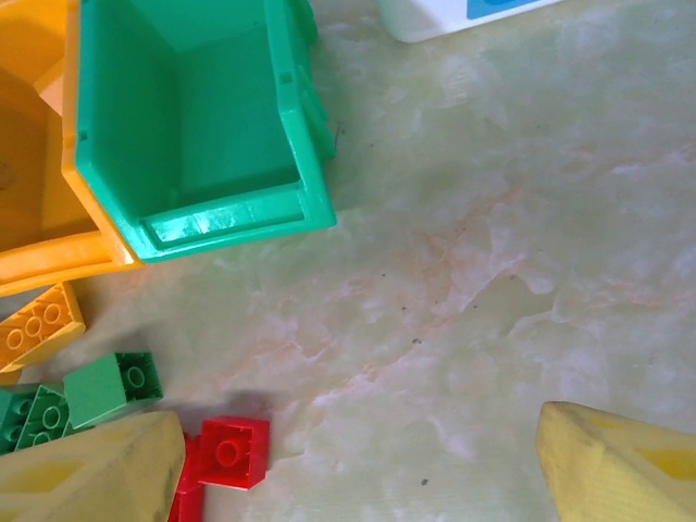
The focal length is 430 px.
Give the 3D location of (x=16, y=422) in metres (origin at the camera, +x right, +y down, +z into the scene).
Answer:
(-0.208, 0.100, 0.261)

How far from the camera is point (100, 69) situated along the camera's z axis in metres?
0.23

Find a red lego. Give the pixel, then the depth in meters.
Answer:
(232, 451), 0.227 meters

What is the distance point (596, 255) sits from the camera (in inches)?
8.63

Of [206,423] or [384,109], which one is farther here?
[384,109]

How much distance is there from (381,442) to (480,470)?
0.05m

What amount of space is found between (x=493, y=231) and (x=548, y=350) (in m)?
0.07

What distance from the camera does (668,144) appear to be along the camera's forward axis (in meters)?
0.22

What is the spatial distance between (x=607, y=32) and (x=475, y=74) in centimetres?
7.6

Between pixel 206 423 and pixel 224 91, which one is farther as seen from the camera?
pixel 224 91

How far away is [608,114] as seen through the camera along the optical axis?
0.23m

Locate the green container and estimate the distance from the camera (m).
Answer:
(185, 120), 0.300 m

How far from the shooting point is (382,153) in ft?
0.86

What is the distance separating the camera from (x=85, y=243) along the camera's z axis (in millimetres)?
249

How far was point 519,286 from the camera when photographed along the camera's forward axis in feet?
0.74

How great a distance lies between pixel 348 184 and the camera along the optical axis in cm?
26.2

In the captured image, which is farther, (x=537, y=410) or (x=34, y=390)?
(x=34, y=390)

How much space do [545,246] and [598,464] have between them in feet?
0.57

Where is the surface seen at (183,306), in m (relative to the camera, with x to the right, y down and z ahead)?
(-0.109, 0.029, 0.275)
